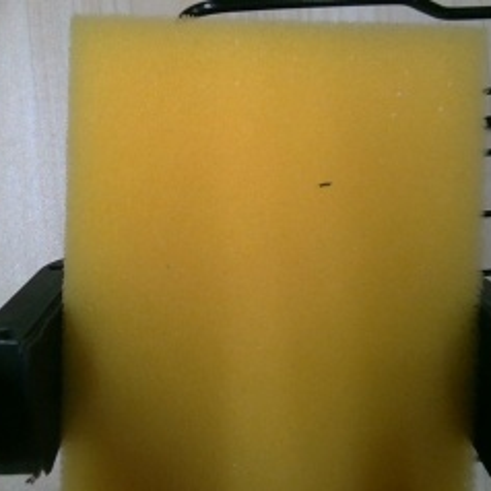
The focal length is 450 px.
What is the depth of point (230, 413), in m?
0.074
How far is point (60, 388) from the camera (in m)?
0.075
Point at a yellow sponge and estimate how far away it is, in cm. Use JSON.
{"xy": [275, 256], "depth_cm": 7.3}
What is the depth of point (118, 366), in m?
0.074
